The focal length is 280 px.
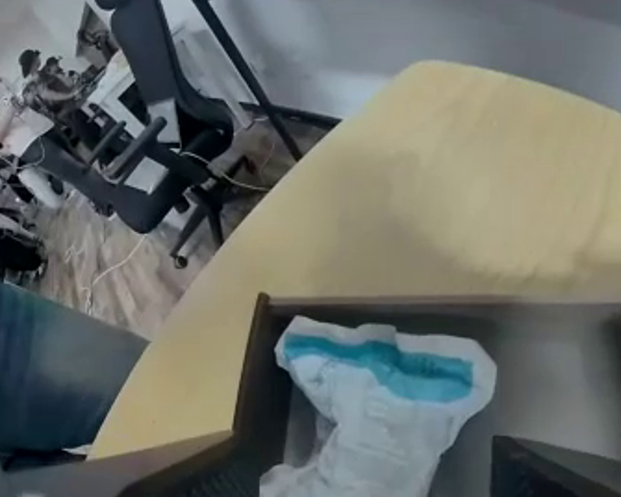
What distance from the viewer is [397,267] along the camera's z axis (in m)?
0.167

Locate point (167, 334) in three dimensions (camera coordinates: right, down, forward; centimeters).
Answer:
(-12.3, 6.7, 22.5)

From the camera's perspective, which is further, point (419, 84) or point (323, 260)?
point (419, 84)

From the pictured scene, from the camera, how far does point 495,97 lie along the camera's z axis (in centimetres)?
20.3

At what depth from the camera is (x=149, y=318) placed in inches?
57.56

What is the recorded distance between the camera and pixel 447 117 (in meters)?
0.212

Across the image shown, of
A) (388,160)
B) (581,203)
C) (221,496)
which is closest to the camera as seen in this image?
(221,496)

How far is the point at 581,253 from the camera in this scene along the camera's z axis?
11.9cm

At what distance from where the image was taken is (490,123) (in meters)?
0.191

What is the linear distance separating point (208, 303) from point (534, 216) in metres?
0.241

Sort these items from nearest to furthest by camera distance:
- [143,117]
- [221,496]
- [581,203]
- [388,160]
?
[221,496]
[581,203]
[388,160]
[143,117]

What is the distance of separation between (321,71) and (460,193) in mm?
1239

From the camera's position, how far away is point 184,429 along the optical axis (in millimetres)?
177

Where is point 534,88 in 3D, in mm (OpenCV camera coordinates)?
(187, -157, 192)

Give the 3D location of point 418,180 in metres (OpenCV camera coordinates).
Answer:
(0.075, -0.051, 0.192)

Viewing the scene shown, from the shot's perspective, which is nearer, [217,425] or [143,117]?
[217,425]

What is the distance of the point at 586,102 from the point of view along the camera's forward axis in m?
0.165

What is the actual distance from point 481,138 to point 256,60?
5.202 ft

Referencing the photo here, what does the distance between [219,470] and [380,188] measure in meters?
0.192

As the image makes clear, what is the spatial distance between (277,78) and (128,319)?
1533 mm

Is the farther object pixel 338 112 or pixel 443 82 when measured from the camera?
pixel 338 112

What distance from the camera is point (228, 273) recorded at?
225 mm

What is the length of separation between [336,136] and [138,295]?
1.736m
